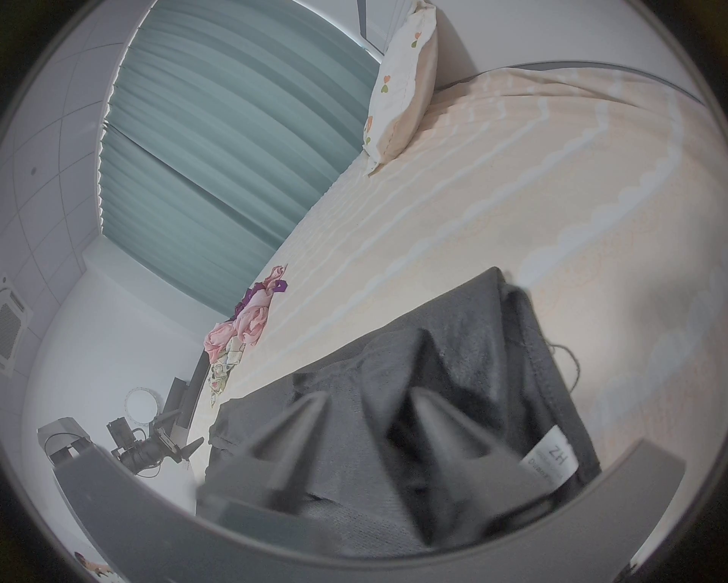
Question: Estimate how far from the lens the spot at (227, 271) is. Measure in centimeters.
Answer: The camera is 185.7 cm from the spot at (227, 271).

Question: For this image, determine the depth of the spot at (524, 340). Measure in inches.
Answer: Somewhere near 2.9 in.

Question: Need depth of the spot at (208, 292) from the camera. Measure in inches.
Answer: Around 81.9 in.

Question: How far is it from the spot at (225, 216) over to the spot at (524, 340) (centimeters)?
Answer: Estimated: 199.0 cm.

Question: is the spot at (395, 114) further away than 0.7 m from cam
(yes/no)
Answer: No.

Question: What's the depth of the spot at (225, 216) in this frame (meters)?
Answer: About 1.440 m.

